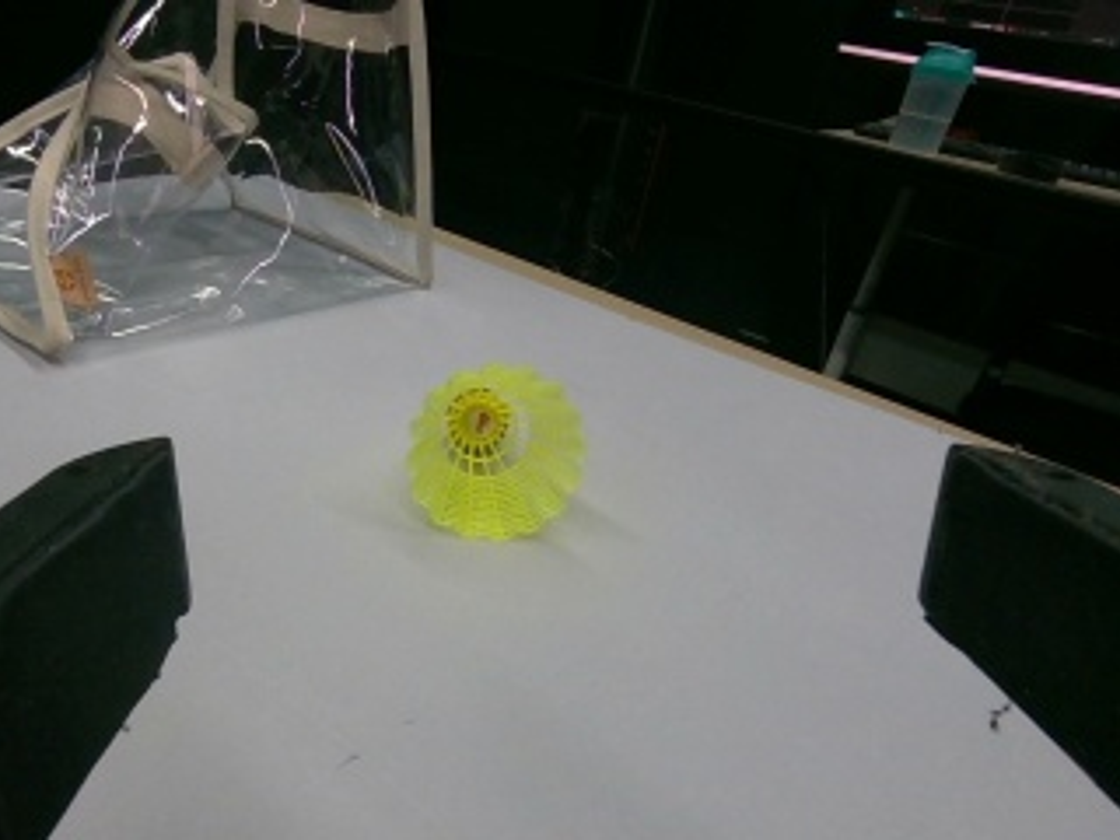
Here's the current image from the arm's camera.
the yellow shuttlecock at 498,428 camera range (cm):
29.4
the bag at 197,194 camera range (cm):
46.5
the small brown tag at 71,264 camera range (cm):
36.3
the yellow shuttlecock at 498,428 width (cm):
6.2
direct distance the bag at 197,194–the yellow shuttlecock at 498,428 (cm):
28.8
